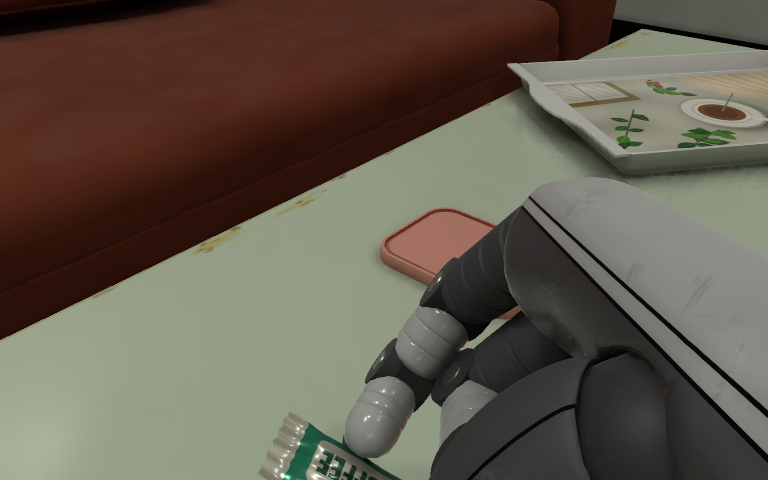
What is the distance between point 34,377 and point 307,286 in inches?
6.80

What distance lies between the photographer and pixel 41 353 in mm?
380

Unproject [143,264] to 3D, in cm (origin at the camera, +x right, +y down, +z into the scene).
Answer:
(-21.2, 2.2, 55.5)

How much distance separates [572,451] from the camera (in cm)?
9.6

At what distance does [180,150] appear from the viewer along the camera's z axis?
549 millimetres

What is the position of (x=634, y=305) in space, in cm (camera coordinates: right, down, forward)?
(4.2, 1.1, 10.6)

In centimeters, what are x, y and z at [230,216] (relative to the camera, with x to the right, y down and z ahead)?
(-14.8, -2.3, 60.9)

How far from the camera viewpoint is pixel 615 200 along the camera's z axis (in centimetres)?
13.9

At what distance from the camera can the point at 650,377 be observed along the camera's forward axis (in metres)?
0.097

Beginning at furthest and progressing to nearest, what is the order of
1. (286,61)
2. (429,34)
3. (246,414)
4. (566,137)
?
(429,34)
(286,61)
(566,137)
(246,414)

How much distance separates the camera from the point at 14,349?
38.3cm

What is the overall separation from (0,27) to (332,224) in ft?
2.071

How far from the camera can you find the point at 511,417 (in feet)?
0.347

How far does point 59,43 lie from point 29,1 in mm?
83

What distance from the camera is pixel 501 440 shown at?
10.5 centimetres

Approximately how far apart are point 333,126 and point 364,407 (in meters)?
0.495

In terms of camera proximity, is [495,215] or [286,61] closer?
[495,215]

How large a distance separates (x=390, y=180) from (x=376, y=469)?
380 millimetres

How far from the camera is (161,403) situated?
0.348 m

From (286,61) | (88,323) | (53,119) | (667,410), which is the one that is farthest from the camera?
(286,61)

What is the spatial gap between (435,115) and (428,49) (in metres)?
0.083

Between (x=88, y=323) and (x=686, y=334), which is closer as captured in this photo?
(x=686, y=334)

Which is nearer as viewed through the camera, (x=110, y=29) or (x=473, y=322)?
(x=473, y=322)
